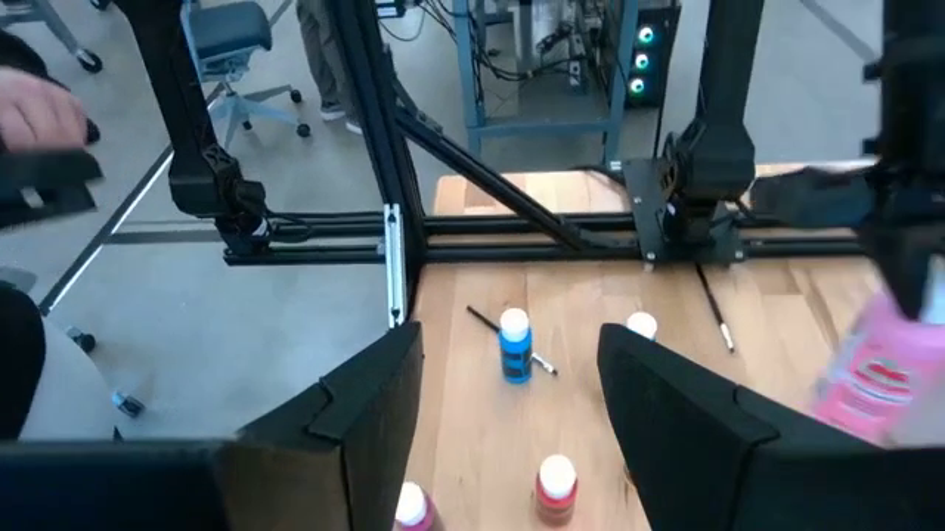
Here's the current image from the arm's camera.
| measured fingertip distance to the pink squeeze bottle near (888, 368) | 32.2 centimeters. |
